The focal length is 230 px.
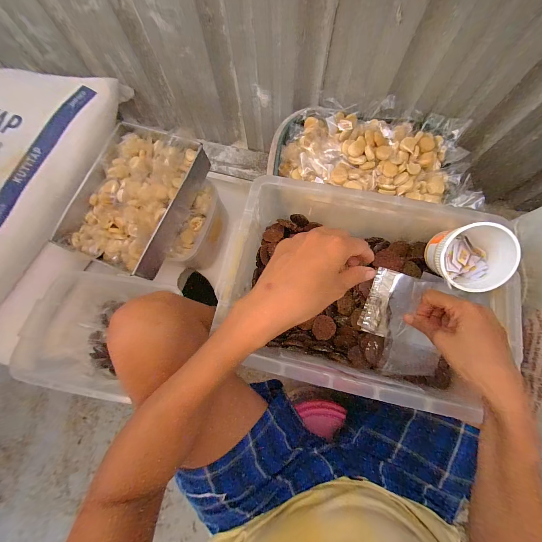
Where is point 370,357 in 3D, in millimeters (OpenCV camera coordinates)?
(149, 130, 352)

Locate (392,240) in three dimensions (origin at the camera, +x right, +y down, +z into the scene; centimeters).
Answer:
(22.7, -5.7, 44.0)

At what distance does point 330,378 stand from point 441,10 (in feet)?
1.929

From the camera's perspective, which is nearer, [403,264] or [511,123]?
[403,264]

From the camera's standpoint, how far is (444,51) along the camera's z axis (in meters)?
0.414

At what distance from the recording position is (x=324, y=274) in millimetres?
189

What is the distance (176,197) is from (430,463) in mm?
656

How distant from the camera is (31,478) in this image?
2.348 ft

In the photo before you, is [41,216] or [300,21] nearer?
[300,21]

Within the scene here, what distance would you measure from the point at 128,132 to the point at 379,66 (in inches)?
22.76

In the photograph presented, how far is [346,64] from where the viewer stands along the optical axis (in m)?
0.474

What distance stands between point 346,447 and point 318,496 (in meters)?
0.110

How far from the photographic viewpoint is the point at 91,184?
1.792 feet

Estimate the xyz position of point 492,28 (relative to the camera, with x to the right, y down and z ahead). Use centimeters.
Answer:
(35.2, -38.6, 37.4)

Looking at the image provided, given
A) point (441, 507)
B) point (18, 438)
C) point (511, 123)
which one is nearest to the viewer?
point (441, 507)

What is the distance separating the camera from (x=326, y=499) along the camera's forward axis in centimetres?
30.3

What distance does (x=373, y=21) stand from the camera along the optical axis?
407mm

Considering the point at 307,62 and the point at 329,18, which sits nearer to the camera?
the point at 329,18

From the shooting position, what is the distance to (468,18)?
370 mm

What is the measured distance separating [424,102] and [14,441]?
1433 mm

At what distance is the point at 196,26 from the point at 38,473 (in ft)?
4.226

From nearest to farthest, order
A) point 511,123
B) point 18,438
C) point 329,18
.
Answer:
point 329,18 < point 511,123 < point 18,438

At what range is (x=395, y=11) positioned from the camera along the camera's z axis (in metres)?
0.388
